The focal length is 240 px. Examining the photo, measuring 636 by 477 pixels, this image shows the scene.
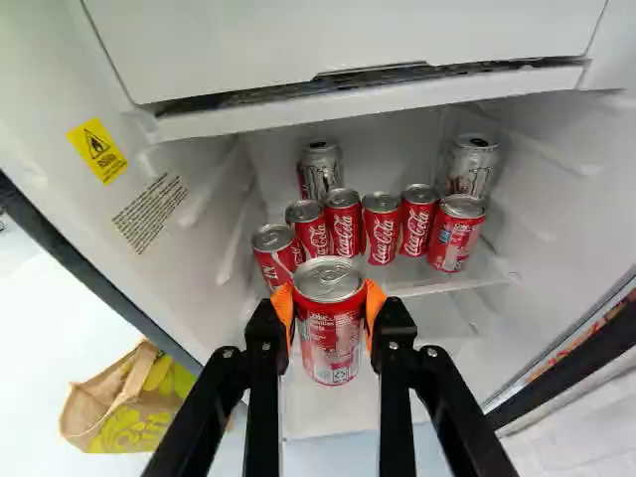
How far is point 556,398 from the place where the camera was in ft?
0.958

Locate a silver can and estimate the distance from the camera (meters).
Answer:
[320,171], 0.372 meters

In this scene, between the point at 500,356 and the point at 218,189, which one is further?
the point at 500,356

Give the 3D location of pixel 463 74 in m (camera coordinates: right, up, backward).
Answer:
(0.103, 0.133, -0.177)

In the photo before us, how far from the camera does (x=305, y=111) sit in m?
0.183

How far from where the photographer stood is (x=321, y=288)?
159 mm

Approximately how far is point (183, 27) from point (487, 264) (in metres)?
0.430

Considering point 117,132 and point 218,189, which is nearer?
point 117,132

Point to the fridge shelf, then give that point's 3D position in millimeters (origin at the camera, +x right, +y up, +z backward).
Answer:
(448, 283), at (171, -49, -336)

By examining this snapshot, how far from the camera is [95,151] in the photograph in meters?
0.138

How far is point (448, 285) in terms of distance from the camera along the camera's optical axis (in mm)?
333

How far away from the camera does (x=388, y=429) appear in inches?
3.44

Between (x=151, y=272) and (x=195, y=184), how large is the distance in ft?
0.371

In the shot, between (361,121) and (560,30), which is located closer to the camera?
(560,30)

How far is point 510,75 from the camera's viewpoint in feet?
0.570

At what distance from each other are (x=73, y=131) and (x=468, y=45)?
24.8cm

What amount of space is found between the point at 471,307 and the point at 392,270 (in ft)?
0.685

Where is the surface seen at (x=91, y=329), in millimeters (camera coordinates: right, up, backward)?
(-793, -269, -774)

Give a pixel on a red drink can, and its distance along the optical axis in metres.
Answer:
(330, 343), 0.167 metres

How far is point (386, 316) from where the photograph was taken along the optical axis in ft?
0.451
